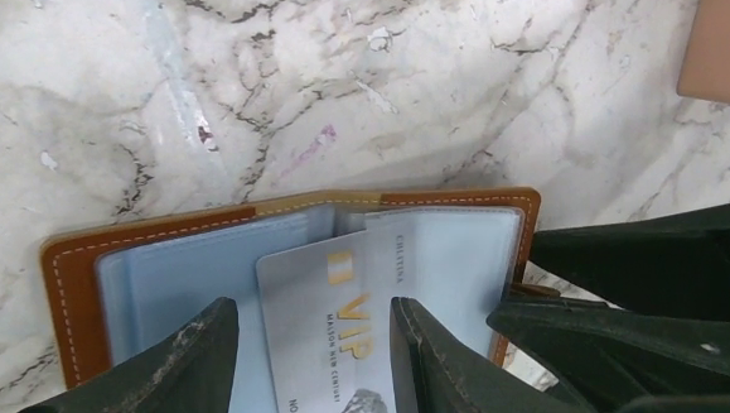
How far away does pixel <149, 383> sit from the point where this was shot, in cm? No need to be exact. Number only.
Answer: 8
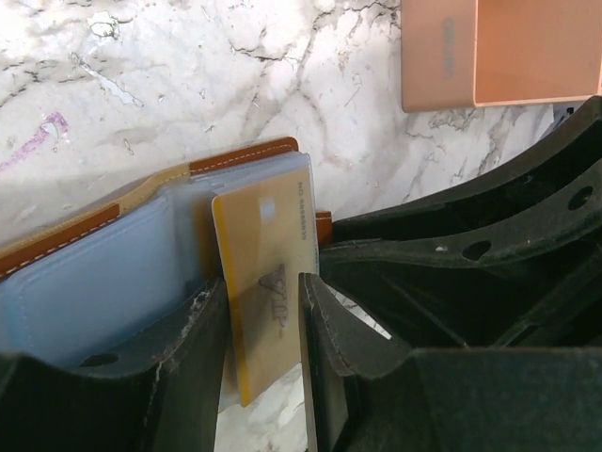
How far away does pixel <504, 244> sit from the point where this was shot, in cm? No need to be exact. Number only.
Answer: 13
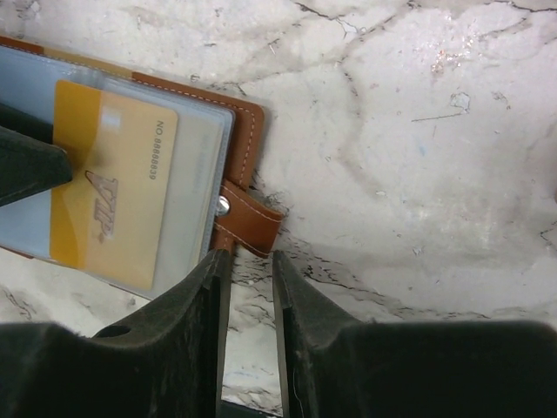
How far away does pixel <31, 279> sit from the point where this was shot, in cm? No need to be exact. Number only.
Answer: 20
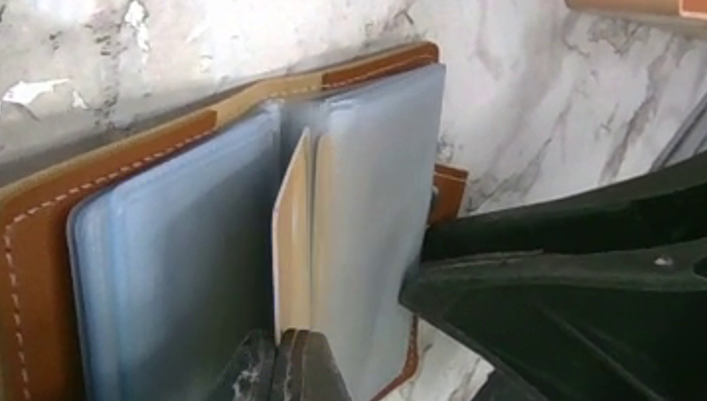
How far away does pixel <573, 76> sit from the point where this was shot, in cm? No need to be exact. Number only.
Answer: 36
